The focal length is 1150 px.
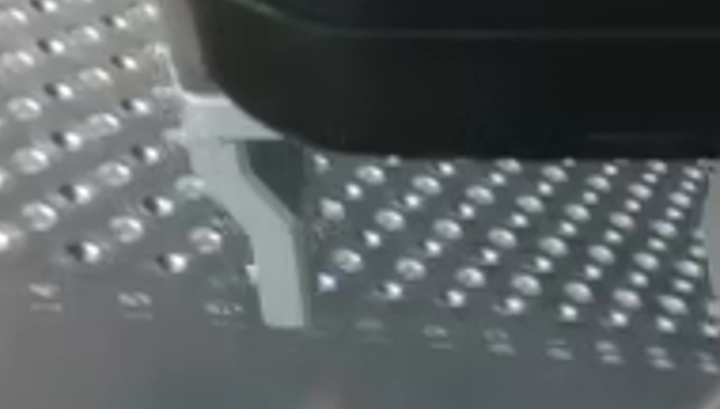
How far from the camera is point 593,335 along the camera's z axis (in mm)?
328

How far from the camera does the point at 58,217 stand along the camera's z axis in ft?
0.88

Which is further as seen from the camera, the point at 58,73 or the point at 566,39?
the point at 58,73

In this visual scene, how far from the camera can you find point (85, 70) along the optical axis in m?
0.32

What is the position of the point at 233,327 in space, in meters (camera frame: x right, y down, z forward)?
(-0.029, 0.028, 0.264)

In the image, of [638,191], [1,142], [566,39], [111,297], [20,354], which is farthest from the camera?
[638,191]

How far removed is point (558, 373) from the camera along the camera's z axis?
307 millimetres

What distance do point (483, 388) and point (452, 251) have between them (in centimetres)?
5.3

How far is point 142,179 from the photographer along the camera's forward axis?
0.956 ft

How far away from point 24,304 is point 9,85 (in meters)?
0.08

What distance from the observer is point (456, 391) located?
0.923 feet

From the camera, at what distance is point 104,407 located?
23.1 cm

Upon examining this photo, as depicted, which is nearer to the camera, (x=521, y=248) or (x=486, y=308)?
(x=486, y=308)

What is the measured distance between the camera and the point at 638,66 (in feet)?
0.28

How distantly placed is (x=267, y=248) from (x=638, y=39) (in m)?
0.09

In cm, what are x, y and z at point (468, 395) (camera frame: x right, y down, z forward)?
(2.7, 4.7, 28.2)

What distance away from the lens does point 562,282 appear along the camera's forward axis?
342mm

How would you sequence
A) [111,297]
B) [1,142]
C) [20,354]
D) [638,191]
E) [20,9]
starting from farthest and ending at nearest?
[638,191]
[20,9]
[1,142]
[111,297]
[20,354]

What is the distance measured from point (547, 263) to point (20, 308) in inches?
6.49

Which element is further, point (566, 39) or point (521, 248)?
point (521, 248)

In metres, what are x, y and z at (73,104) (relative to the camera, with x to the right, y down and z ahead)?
(-0.073, -0.026, 0.304)

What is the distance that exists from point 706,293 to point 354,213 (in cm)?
13.1

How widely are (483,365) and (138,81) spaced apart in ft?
0.41
